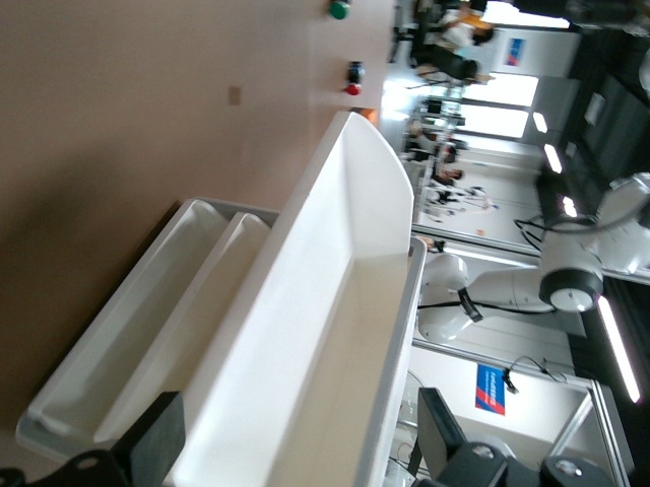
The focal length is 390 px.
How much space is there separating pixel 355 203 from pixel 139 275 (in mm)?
230

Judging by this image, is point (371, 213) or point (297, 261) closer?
point (297, 261)

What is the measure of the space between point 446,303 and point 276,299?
802mm

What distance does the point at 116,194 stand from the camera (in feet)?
1.208

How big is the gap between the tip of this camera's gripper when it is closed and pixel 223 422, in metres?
0.076

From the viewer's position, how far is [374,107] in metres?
1.356

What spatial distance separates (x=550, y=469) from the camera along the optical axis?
0.316 feet

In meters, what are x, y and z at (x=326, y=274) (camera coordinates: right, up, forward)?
(-0.001, -0.023, 0.347)

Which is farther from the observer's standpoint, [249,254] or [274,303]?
[249,254]

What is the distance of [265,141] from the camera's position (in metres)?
0.633

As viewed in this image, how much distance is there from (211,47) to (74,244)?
0.274 metres

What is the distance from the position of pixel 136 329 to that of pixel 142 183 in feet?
0.485

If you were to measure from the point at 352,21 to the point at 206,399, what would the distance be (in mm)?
981

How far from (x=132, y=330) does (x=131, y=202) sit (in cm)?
12.7

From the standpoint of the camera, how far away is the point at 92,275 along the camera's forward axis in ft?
1.185

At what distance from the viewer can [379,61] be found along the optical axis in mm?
1293

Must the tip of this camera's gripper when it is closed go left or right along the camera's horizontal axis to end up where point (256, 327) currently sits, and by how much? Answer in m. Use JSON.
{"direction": "left", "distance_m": 0.032}

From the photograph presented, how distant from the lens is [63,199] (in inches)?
12.48

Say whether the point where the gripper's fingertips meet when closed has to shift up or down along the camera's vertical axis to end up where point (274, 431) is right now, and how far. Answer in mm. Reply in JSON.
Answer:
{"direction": "down", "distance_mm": 75}

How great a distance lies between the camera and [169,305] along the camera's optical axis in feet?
1.360

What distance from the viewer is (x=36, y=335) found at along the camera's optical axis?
1.045ft

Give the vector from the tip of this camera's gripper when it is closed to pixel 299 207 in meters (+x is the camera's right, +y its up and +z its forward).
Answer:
(-0.009, 0.090, 0.103)

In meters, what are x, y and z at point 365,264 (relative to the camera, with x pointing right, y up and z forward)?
(0.040, -0.018, 0.423)

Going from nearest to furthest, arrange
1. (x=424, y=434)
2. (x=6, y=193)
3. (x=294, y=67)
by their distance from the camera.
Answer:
(x=424, y=434) → (x=6, y=193) → (x=294, y=67)

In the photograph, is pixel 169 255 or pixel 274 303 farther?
pixel 169 255

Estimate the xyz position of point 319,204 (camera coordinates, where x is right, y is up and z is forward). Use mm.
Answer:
(-7, 33, 300)

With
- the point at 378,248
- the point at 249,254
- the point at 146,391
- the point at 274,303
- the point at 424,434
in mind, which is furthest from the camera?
the point at 249,254
